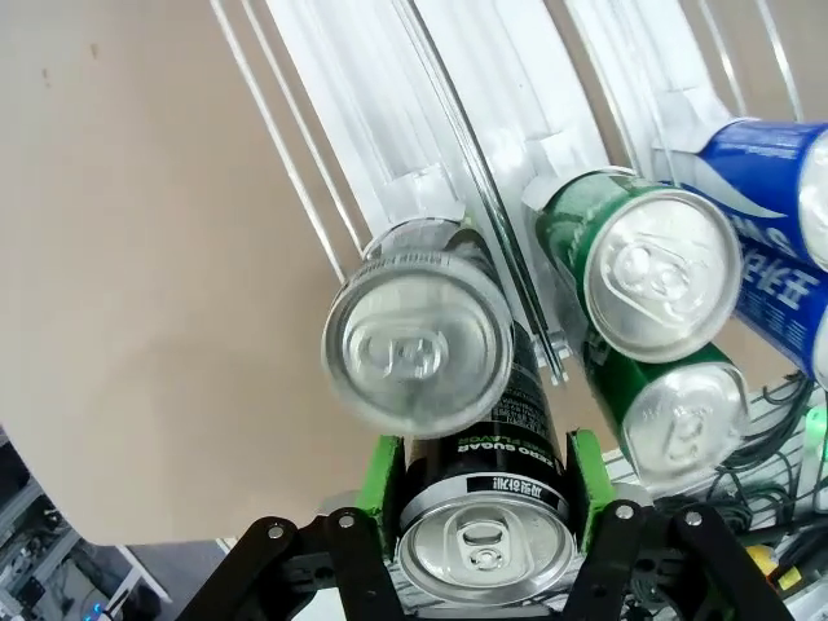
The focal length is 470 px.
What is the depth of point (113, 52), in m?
0.236
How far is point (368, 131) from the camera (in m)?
0.239
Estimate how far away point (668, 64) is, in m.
0.206
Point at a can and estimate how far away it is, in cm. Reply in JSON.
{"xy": [487, 540], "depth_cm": 11.3}
